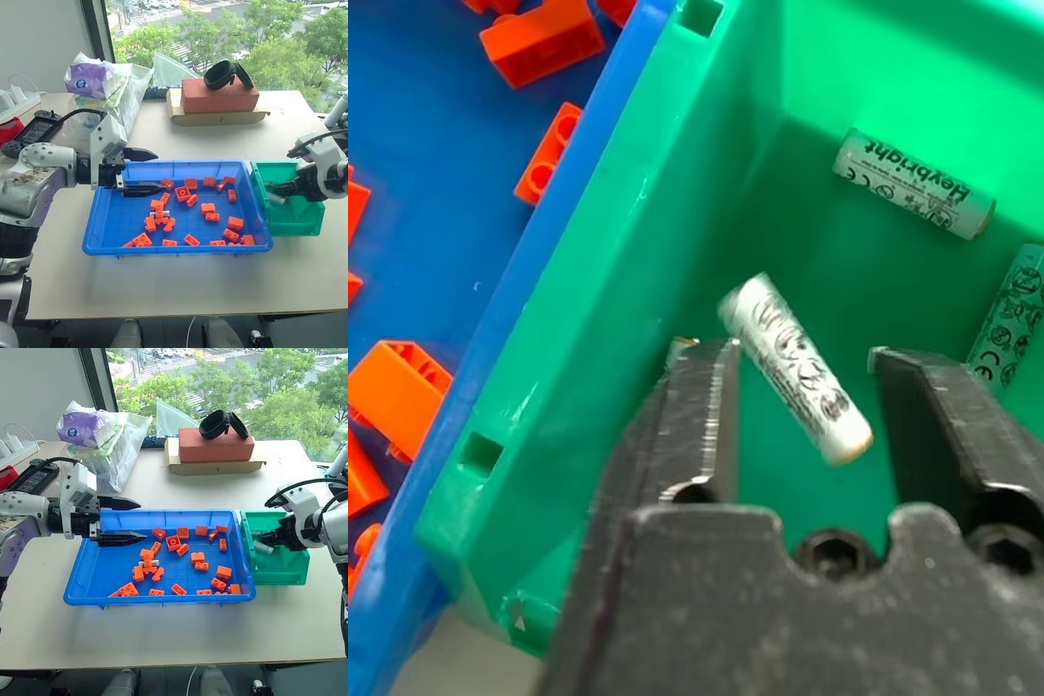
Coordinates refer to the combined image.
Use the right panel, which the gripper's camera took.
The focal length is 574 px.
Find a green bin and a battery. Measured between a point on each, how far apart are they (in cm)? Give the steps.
Green bin: pixel (789, 234), depth: about 18.8 cm
Battery: pixel (795, 367), depth: about 13.3 cm
Offset across the image: about 4.2 cm
Depth offset = 18.8 - 13.3 = 5.5 cm
Straight-line distance = sqrt(offset across the image^2 + depth offset^2) = sqrt(4.2^2 + 5.5^2) = 6.9 cm
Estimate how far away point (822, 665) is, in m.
0.043
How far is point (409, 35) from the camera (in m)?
0.198
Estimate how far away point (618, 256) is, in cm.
10.5
